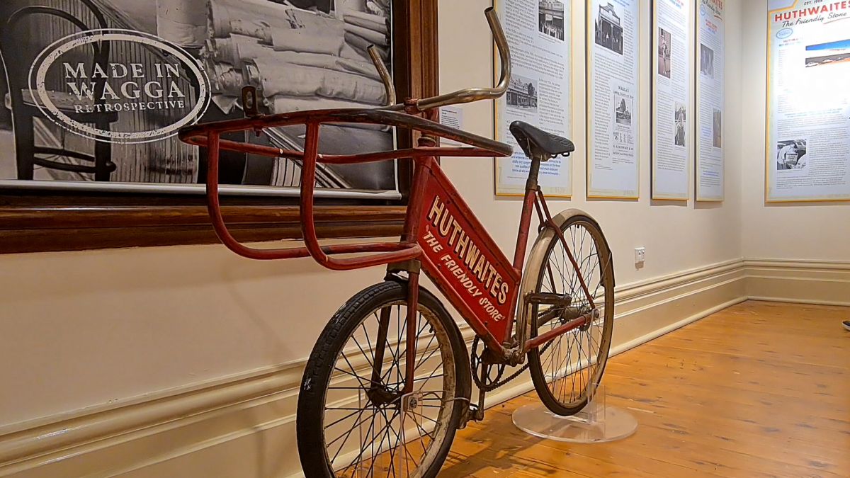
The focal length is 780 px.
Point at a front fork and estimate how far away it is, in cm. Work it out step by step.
Pixel: (408, 333)
Edge pixels: (379, 400), (413, 260)
Apparent size = √((413 − 379)² + (400 − 260)²) = 144 px
True size ≈ 33.8 cm
Distance from the camera = focal length × true size ÷ apparent size = 780 × 33.8 ÷ 144 = 183.1 cm
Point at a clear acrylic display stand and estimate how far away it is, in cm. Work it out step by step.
Pixel: (579, 423)
Edge pixels: (513, 422), (637, 422)
Apparent size = 637 − 513 = 124 px
True size ≈ 39.6 cm
Distance from the camera = focal length × true size ÷ apparent size = 780 × 39.6 ÷ 124 = 249.1 cm
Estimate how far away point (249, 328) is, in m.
1.972
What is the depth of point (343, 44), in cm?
217.5
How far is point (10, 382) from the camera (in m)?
1.594
